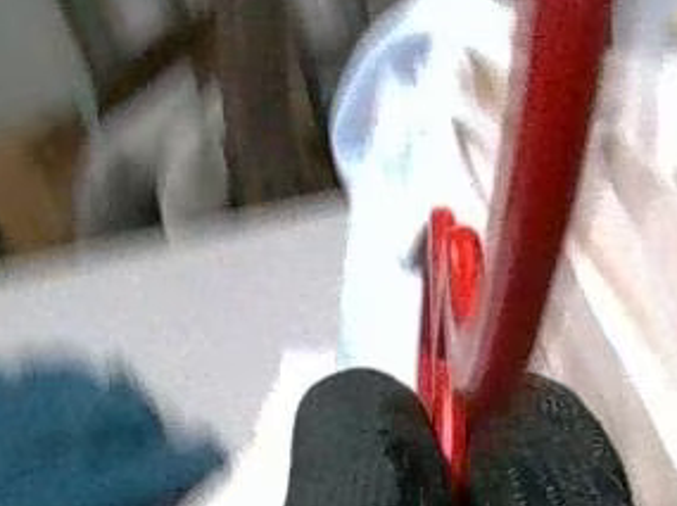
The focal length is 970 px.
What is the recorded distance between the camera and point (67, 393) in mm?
521

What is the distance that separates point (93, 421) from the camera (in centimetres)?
49.7

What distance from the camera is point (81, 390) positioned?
1.718 ft

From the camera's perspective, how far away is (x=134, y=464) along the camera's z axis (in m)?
0.461

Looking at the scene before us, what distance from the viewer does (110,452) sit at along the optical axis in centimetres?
47.1
